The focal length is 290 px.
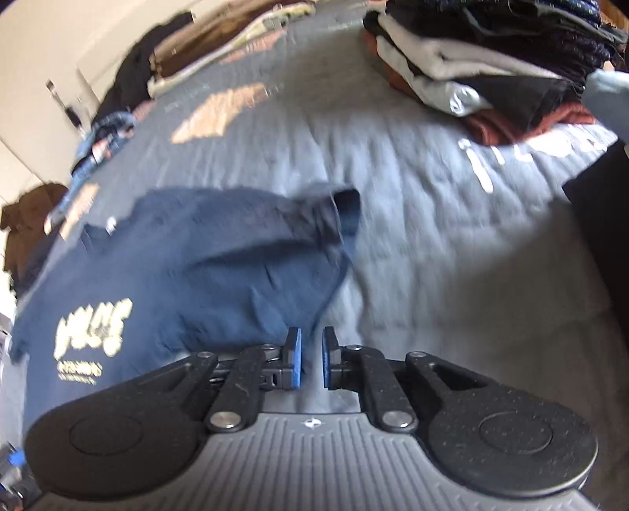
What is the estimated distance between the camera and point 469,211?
0.194 metres

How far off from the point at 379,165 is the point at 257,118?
26.2 cm

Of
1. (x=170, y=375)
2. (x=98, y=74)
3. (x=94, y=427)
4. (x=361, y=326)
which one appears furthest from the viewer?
(x=98, y=74)

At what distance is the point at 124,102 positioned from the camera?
0.893 m

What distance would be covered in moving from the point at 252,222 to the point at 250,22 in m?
1.076

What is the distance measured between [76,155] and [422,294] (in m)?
1.304

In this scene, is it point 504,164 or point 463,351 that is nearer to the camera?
point 463,351

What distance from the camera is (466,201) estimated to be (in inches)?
7.83

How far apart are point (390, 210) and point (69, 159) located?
2.409 meters

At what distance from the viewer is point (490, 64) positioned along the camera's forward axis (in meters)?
0.190

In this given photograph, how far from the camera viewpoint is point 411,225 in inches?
8.21

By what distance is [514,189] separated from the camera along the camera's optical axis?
186 mm

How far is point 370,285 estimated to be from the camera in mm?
198

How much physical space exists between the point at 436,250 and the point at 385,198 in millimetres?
67

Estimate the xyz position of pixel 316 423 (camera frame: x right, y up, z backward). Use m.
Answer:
(0.001, -0.035, -0.058)

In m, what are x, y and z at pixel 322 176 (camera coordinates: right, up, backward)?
(0.012, 0.086, -0.276)

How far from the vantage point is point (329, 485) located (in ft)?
0.134

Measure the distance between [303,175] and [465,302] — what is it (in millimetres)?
197

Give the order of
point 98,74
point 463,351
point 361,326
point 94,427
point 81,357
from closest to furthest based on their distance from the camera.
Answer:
point 94,427
point 463,351
point 361,326
point 81,357
point 98,74

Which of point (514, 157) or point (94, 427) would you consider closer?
point (94, 427)

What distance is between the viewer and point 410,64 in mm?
278

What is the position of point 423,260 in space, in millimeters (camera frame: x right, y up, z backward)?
(78, 3, -191)

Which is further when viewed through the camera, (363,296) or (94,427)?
(363,296)
